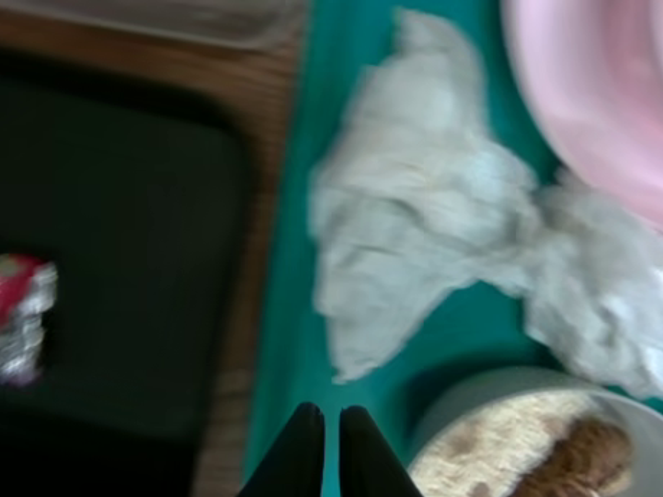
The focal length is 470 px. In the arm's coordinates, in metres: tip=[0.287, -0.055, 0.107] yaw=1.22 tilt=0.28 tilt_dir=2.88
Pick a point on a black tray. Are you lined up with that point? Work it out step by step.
Black tray: pixel (69, 164)
Spot straight below the gripper: (336, 304)
Error right in the picture ≈ -0.116 m
Error up in the picture ≈ 0.055 m
Picture right, in the arm's axes = (cos(yaw), sin(yaw)) = (cos(1.22), sin(1.22)) = (0.344, 0.939)
Picture up, in the arm's axes = (-sin(yaw), cos(yaw)) = (-0.939, 0.344)
Move = error right * picture right + error up * picture up = -0.116 * (0.344, 0.939) + 0.055 * (-0.939, 0.344) = (-0.092, -0.090) m
New position = tip + move = (0.287, -0.055) + (-0.092, -0.090) = (0.195, -0.145) m
Distance to move = sqrt((-0.092)^2 + (-0.090)^2) = 0.129 m
Lined up (within 0.02 m)? 0.129 >= 0.02, so no
